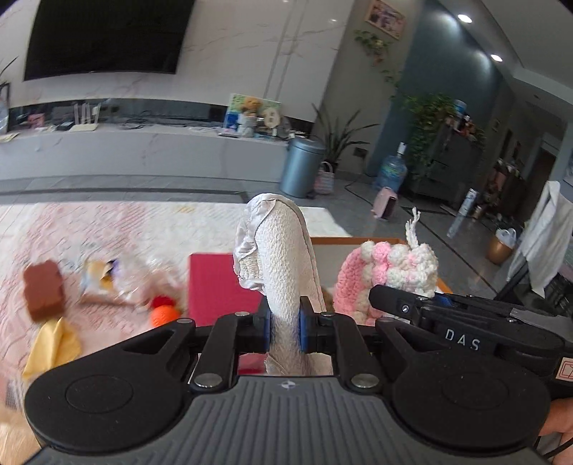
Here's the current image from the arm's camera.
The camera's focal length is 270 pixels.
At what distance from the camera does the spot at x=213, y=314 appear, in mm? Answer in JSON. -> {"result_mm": 253}
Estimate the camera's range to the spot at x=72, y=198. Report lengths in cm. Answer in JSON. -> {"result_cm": 113}
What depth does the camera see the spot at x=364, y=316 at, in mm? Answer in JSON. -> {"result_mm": 200}
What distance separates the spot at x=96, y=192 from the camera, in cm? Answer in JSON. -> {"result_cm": 125}
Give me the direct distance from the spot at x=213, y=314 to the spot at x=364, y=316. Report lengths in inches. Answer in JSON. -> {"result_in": 6}
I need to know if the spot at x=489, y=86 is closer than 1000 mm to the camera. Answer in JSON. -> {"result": false}
